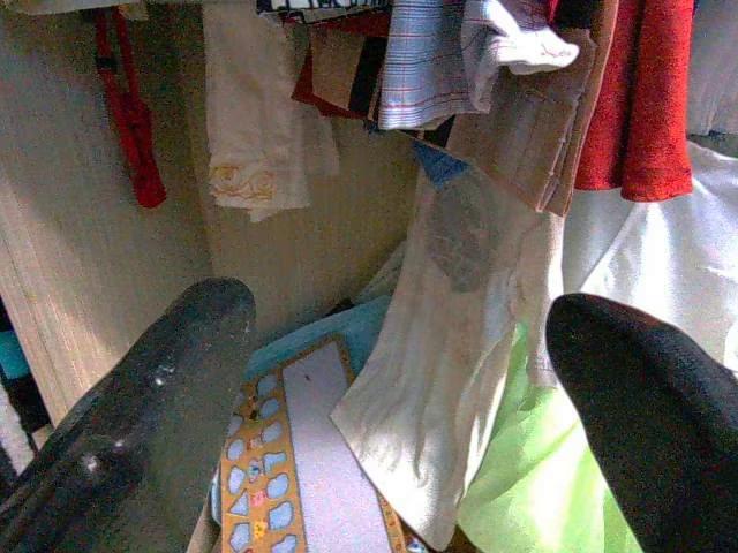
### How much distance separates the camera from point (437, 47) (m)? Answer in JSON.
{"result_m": 0.190}

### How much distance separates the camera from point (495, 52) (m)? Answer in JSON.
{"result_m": 0.173}

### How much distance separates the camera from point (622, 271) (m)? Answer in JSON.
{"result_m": 0.394}

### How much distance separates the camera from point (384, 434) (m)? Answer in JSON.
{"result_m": 0.573}

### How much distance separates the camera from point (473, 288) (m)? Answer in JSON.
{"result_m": 0.445}

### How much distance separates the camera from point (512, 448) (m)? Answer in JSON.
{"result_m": 0.430}

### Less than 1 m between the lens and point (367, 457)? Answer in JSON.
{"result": true}

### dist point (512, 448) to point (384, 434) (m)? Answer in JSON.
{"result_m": 0.186}

